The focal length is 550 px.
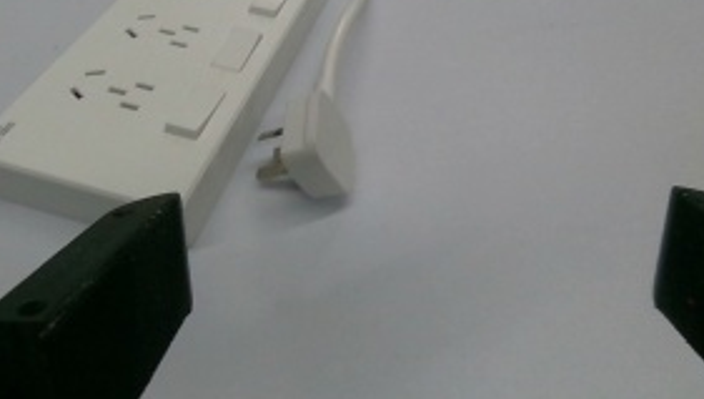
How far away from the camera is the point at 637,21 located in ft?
1.137

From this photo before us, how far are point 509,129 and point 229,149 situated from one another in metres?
0.140

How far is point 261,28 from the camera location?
0.264 m

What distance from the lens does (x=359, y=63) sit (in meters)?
0.294

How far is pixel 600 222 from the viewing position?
0.241m

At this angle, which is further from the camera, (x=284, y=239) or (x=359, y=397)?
(x=284, y=239)

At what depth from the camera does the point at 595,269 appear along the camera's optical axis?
22.5cm

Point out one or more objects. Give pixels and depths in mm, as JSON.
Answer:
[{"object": "power strip", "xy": [146, 71], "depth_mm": 237}]

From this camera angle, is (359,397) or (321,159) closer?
(359,397)

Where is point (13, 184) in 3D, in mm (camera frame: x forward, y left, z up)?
(209, 129, 6)

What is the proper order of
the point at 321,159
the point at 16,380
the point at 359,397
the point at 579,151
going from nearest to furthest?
1. the point at 16,380
2. the point at 359,397
3. the point at 321,159
4. the point at 579,151

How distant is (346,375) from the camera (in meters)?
0.189

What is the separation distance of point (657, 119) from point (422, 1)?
154mm

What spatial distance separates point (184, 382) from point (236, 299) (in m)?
0.034

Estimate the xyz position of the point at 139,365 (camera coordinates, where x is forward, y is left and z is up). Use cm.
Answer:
(8.3, 3.2, -2.5)

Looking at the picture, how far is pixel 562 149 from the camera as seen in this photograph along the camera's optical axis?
0.881 feet

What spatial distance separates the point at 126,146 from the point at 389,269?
0.370 feet

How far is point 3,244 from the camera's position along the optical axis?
20.9 cm
